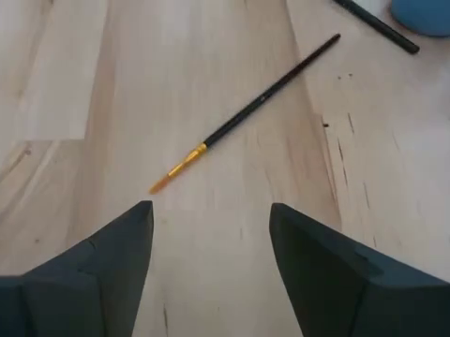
In this image, how far are the gripper's fingertips from the thin black paintbrush located at <261, 99>? Give it in cm.
Answer:
About 10.6 cm.
In this image, how far are the gripper's fingertips from the blue cup located at <436, 18>? Give it in cm.
Answer:
About 21.3 cm.
